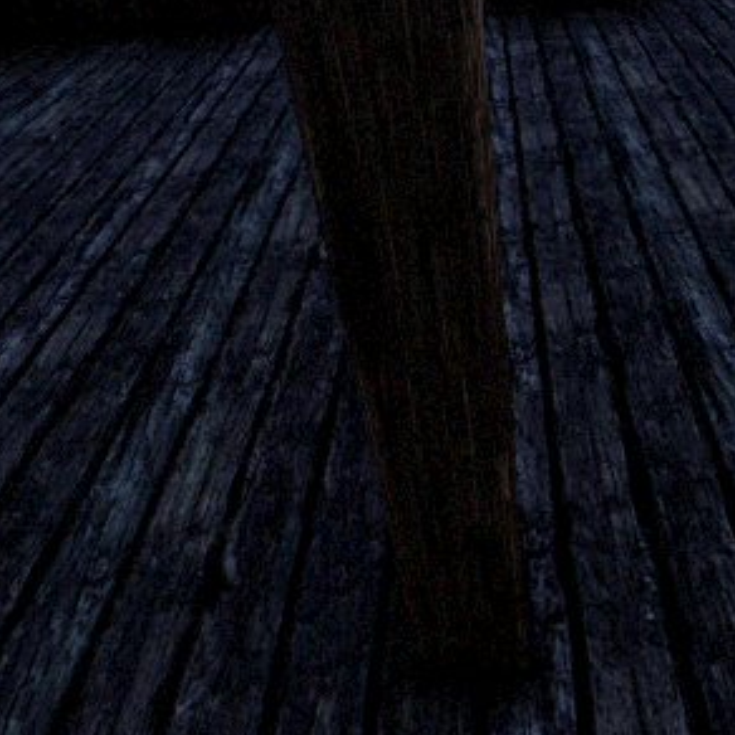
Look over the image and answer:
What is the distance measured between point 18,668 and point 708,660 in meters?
1.74

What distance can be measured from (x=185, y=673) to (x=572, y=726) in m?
0.98

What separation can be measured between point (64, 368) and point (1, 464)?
1.92 feet

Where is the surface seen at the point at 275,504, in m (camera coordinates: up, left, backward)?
(-0.43, 0.27, -2.52)

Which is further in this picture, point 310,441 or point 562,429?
point 310,441

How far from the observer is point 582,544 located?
2135 millimetres

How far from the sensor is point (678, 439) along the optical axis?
2.45m

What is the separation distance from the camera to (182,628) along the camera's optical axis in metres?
2.15

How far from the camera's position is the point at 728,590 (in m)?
1.90

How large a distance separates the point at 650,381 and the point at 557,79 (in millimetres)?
3715

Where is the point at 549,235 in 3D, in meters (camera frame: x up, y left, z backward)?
(0.59, -0.87, -3.85)

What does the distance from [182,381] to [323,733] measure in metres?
1.73

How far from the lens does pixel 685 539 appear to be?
2080mm

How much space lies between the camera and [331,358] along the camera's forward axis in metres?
3.20

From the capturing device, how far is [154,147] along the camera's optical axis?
5642 mm

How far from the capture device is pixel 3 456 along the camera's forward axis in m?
2.98

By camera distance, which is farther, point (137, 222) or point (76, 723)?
point (137, 222)

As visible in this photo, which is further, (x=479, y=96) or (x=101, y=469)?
(x=101, y=469)

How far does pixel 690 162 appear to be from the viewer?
4.36 metres

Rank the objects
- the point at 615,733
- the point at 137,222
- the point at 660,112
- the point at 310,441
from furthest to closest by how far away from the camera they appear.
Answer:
the point at 660,112 > the point at 137,222 > the point at 310,441 > the point at 615,733

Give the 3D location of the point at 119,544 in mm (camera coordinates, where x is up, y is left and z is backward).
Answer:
(-541, 711, -2482)

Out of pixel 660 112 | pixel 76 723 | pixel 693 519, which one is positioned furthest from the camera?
pixel 660 112

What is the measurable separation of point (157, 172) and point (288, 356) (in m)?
2.38
